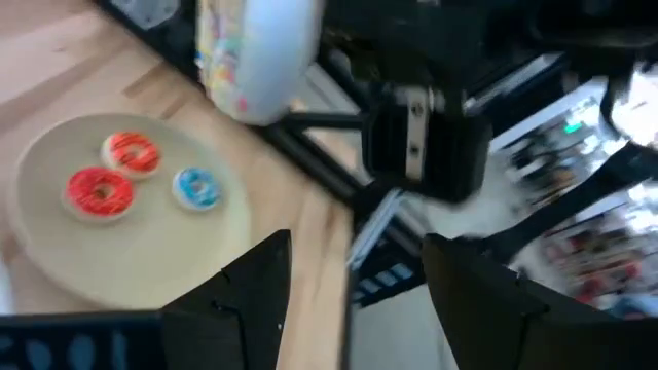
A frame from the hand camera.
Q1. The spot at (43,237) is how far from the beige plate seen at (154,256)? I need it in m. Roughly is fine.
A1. 0.08

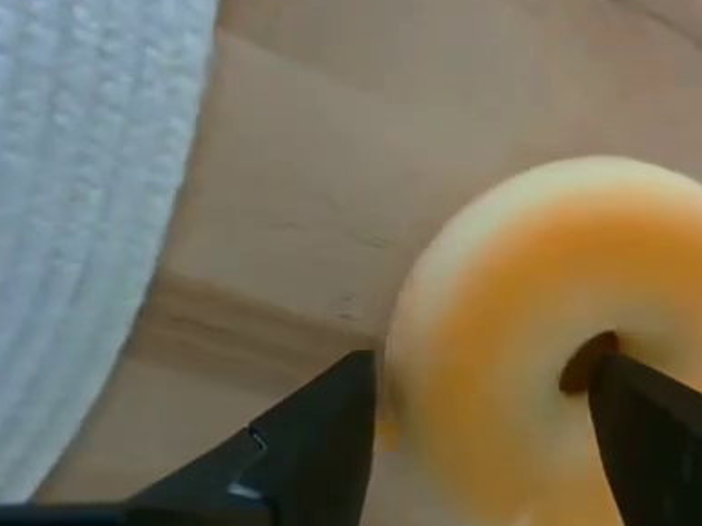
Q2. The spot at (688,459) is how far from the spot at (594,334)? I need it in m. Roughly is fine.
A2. 0.04

